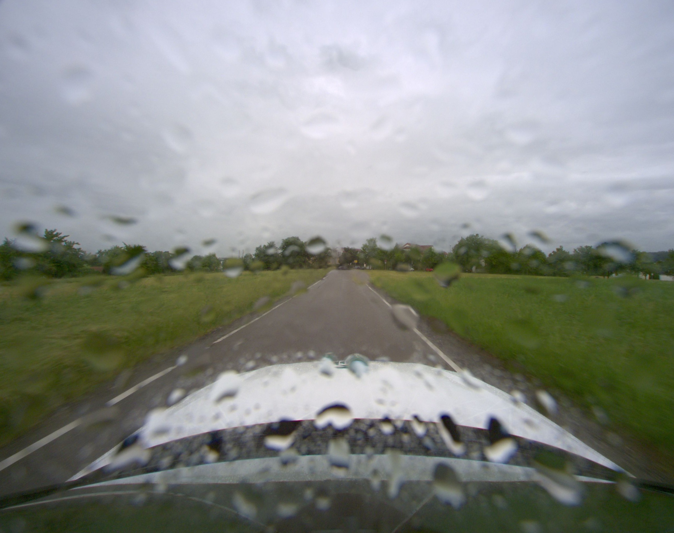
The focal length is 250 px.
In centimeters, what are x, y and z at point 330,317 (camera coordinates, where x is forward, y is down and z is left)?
(753, 154, 33)

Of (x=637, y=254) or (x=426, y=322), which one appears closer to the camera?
(x=426, y=322)

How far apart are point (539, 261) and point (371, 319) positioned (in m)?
72.6

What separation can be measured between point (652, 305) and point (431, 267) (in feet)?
228

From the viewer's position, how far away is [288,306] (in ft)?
31.7

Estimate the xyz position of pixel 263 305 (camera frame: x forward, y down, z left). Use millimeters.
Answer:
(10300, 1622, 3195)

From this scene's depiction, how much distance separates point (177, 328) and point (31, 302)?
362 inches

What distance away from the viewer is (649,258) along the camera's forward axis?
60157 millimetres

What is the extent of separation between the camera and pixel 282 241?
7800 cm

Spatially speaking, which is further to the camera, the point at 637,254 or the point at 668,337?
the point at 637,254

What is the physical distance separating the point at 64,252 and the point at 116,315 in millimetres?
55297

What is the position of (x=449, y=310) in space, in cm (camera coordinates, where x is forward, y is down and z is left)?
(725, 128, -310)

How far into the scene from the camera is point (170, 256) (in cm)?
6991

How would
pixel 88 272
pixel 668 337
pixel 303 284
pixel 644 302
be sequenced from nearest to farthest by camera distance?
pixel 668 337 < pixel 644 302 < pixel 303 284 < pixel 88 272

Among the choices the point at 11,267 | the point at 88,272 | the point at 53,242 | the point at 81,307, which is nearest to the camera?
the point at 81,307

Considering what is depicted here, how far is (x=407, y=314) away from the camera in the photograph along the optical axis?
26.9 ft

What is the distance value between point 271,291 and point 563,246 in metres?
90.8

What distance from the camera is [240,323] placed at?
22.8ft

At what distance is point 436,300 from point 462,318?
2.58 meters

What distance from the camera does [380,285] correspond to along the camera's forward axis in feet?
60.3

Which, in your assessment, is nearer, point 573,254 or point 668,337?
point 668,337

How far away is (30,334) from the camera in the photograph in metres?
4.68

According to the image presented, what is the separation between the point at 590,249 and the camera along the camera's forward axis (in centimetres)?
6209
